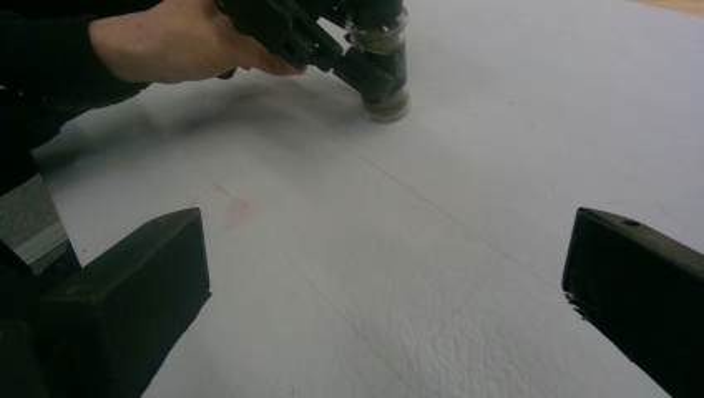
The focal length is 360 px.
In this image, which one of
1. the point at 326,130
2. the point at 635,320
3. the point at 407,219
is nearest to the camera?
the point at 635,320

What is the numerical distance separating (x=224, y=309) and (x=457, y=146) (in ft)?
0.636

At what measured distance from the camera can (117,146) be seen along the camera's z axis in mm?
327

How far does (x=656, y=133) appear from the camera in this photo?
0.810 ft

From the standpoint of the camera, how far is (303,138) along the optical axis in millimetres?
296

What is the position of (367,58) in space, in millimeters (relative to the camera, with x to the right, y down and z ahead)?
(11, -94, 243)

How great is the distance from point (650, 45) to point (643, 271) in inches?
12.94

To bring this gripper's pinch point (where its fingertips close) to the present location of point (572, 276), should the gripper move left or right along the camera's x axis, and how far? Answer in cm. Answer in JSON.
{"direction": "right", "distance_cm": 4.7}

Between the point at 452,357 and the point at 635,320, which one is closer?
the point at 635,320

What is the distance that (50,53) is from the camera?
0.244m

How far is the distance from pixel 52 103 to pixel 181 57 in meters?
0.106

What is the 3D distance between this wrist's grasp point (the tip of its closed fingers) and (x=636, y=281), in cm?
6.4

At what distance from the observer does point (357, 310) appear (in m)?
0.206

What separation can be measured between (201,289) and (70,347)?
3.1 cm

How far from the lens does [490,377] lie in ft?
0.580

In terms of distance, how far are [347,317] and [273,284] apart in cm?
5.2

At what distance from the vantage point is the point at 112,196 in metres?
0.291

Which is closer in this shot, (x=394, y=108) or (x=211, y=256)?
(x=211, y=256)

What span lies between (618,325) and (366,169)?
7.90 inches

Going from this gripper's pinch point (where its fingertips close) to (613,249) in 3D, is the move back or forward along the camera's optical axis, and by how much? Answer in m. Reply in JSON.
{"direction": "back", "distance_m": 0.035}

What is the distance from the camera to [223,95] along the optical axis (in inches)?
13.75

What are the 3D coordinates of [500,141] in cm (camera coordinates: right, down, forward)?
(10.9, -4.2, 26.3)

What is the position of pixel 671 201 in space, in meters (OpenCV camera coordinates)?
(0.193, 0.002, 0.216)

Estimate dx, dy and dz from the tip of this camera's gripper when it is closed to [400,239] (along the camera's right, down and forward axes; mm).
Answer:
(22, 19, 116)

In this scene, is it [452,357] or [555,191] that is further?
[555,191]

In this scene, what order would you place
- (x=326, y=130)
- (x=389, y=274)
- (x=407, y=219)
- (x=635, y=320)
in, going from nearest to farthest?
1. (x=635, y=320)
2. (x=389, y=274)
3. (x=407, y=219)
4. (x=326, y=130)

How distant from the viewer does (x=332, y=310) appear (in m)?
0.208
